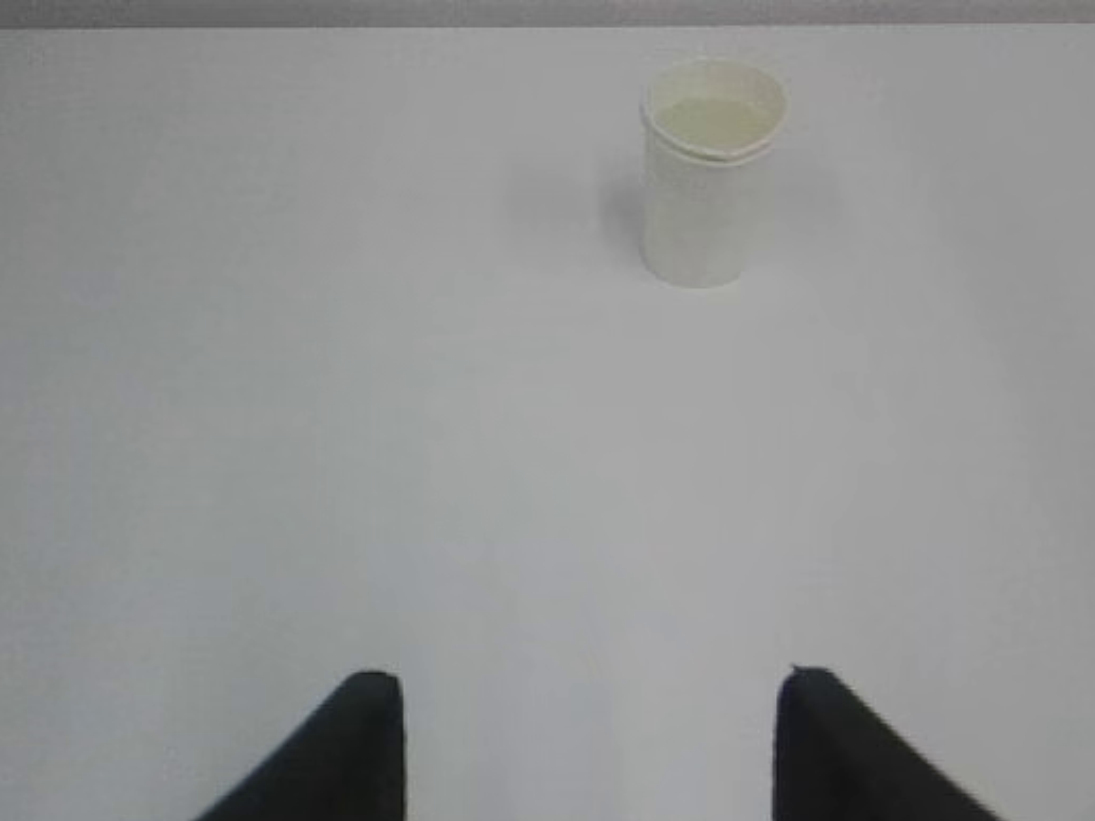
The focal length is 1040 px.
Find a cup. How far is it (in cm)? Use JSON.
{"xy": [709, 111], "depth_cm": 51.1}
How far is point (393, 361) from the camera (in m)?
0.497
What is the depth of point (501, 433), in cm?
47.0
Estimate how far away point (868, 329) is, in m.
0.515
